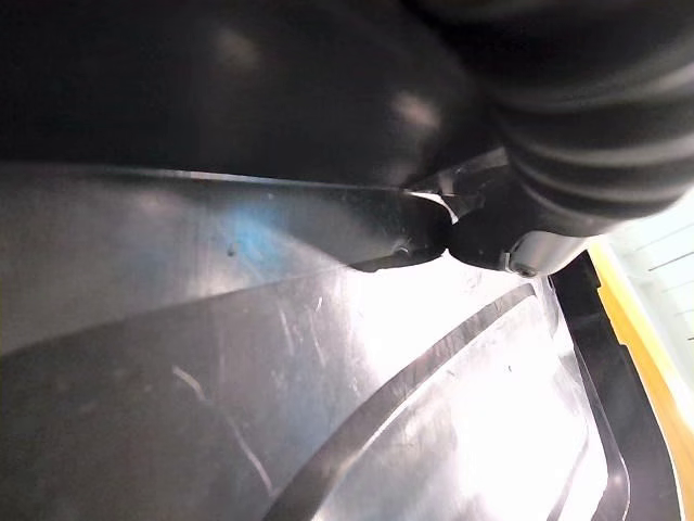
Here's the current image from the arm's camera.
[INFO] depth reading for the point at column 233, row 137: 64 mm
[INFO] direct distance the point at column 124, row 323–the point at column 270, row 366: 28 mm
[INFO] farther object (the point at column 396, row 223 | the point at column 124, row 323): the point at column 396, row 223
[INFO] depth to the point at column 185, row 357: 61 mm
